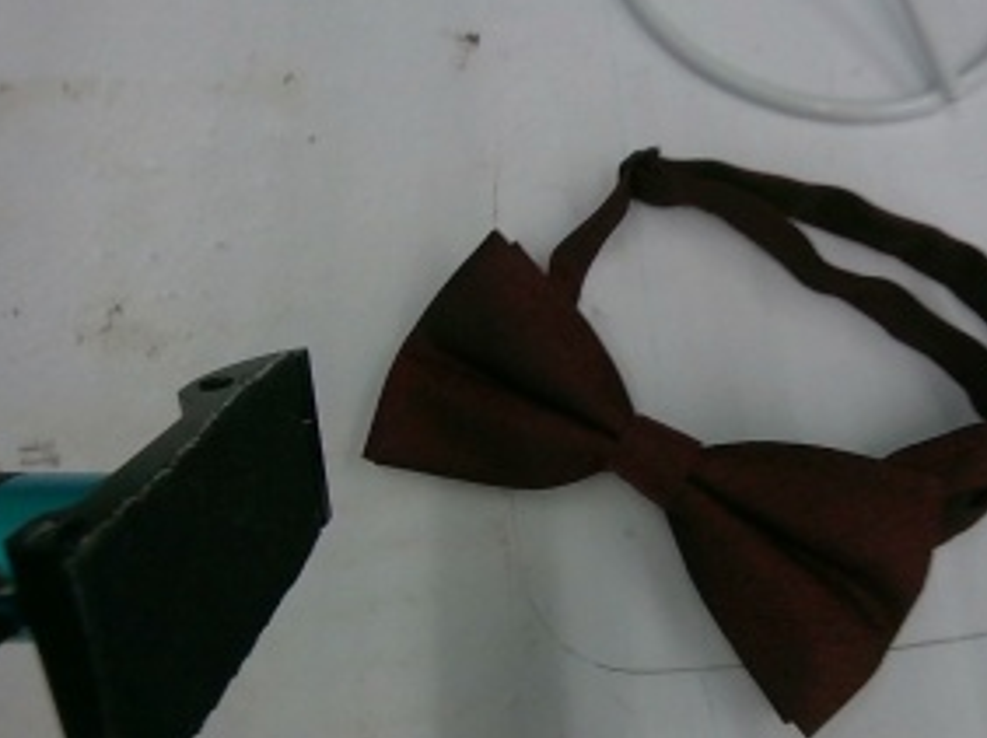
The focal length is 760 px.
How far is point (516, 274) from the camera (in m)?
0.166
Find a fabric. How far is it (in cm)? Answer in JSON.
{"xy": [810, 526], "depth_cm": 15.5}
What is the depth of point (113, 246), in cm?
18.1
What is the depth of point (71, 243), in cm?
18.0
